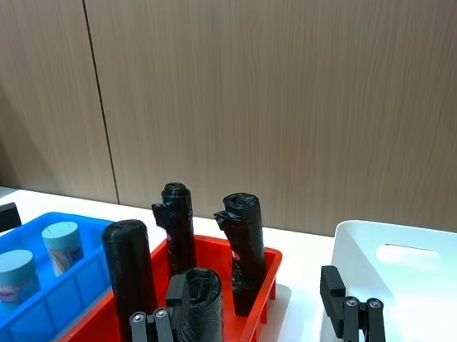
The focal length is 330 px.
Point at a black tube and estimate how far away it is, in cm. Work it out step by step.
Location: (126, 245)
Opposite edges: (112, 289), (154, 283)
Size in pixels = √((154 − 112)² + (289 − 283)²) = 42 px
Actual size ≈ 4.3 cm
Depth = focal length × actual size / size in pixels = 330 × 4.3 / 42 = 33.8 cm
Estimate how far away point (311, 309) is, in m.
0.449
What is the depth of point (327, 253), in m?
0.575
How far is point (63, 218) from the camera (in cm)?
55.6
